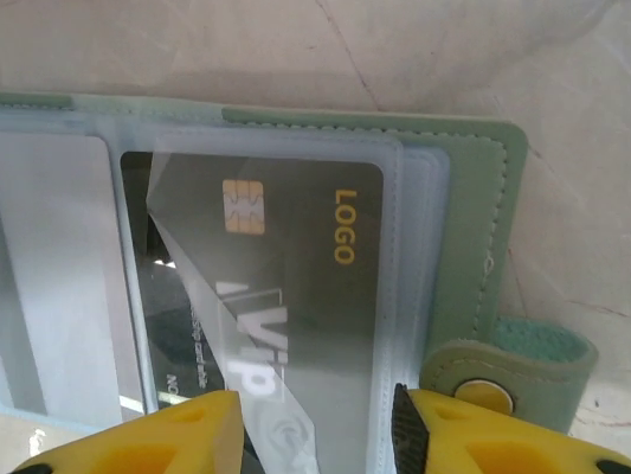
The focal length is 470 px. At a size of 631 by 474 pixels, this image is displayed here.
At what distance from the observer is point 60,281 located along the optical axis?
123 mm

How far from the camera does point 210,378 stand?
0.114 m

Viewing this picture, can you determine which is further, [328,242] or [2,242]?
[2,242]

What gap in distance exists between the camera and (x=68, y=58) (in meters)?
0.110

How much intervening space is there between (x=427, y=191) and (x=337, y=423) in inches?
2.37

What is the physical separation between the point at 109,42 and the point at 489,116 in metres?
0.085

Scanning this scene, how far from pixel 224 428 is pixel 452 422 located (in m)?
0.037

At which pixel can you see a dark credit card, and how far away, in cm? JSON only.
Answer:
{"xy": [295, 261], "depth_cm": 9.6}

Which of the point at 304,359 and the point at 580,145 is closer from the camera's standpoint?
the point at 580,145

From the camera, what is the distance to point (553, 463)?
0.063 metres

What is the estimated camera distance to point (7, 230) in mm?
122

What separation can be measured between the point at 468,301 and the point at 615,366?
0.035m

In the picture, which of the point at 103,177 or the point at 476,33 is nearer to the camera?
the point at 476,33

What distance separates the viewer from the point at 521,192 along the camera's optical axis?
9.2cm

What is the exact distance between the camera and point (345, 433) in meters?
0.112

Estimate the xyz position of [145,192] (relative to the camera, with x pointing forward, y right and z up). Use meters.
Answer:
(0.104, -0.038, 0.010)

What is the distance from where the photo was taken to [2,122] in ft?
0.372

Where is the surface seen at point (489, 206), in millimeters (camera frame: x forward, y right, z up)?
(88, 33, 6)
